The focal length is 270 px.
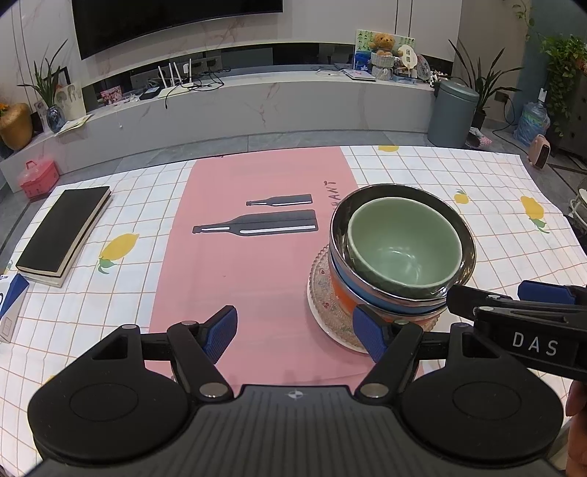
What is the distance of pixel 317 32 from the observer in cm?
119.8

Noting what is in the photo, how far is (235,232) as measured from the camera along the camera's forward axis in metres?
0.363

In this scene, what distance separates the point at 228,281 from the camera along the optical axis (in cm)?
31.1

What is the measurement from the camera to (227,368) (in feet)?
0.793

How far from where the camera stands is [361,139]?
1.373 m

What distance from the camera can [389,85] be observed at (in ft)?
4.092

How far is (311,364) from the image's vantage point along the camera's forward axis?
0.246 meters

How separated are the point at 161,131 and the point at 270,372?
145.0 centimetres

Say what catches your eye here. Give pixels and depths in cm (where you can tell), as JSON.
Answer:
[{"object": "pale green bowl", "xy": [404, 246], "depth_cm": 23.3}, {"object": "shiny steel bowl", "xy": [460, 225], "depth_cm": 20.6}, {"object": "black book", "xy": [64, 234], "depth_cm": 33.5}, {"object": "orange bowl", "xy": [343, 295], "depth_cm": 20.4}, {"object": "glass plate", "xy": [321, 290]}]

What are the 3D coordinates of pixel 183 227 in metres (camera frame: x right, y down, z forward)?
(-0.158, -0.025, 0.370)

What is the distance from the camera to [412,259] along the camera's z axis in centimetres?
22.8

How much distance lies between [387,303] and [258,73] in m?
1.575

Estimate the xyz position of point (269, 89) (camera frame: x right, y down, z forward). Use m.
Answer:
(-0.123, -0.786, 1.221)

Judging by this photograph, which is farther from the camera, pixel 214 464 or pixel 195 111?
pixel 195 111

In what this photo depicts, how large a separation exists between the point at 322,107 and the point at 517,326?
4.805 ft

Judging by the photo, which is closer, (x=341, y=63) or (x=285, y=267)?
(x=285, y=267)

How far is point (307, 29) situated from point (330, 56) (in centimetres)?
23.9

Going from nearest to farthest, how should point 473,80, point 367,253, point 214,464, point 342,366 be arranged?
point 214,464 → point 367,253 → point 342,366 → point 473,80
